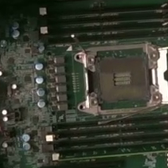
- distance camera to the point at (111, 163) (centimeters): 35
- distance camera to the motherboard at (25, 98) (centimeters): 35
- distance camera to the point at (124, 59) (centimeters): 36
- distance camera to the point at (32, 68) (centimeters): 35
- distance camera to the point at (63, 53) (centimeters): 35
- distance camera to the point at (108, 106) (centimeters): 36
